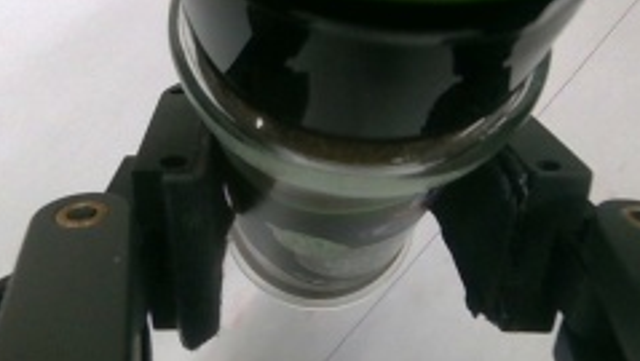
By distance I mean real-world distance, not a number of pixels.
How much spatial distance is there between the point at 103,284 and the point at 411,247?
0.139m

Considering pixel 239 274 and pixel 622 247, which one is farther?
pixel 239 274

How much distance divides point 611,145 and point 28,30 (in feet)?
0.714

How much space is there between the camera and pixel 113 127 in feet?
0.653

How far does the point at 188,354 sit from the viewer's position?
17.3 centimetres

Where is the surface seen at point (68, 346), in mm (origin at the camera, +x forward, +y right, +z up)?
(55, -24, -16)

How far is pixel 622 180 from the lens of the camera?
20.7 centimetres

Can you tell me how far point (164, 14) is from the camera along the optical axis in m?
0.219

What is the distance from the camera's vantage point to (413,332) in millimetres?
181

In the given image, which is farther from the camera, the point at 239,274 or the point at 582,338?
the point at 239,274

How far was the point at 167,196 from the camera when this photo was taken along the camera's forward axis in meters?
0.078

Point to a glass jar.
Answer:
(357, 110)

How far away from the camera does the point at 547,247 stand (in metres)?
0.083

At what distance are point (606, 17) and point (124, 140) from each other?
19.2 centimetres

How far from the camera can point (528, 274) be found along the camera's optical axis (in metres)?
0.085

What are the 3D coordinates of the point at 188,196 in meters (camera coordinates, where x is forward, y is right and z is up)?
(0.078, -0.018, -0.002)

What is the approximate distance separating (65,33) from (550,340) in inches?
7.82

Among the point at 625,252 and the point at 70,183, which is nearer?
the point at 625,252
